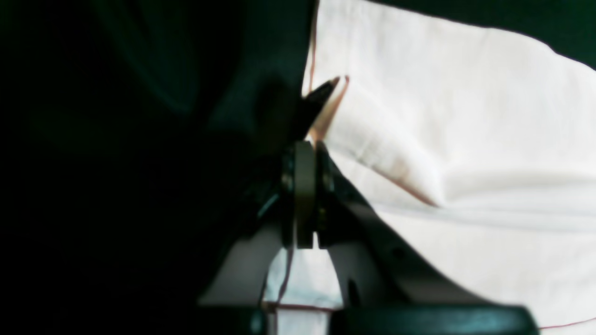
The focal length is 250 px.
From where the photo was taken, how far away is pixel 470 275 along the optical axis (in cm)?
16.1

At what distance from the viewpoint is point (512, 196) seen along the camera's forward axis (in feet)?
0.506

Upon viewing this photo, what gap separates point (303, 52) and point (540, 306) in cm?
22.0

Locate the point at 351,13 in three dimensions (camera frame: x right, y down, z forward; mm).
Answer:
(27, -86, 138)

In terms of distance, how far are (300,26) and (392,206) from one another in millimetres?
115

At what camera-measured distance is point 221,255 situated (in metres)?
0.062

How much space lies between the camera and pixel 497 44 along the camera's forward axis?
0.487 feet

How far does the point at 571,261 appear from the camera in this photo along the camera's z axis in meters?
0.162

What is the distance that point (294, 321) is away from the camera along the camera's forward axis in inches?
5.89

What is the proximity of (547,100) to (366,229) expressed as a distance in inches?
6.65

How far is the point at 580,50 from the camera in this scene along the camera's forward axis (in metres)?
0.149

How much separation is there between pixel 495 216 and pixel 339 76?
13.1 cm

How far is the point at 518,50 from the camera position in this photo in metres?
0.150

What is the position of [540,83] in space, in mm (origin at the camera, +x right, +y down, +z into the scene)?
(146, -54, 153)

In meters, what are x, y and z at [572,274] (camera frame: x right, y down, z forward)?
(0.177, 0.068, 0.162)

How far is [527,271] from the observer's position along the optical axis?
0.528ft

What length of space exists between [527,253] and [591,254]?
0.149 feet
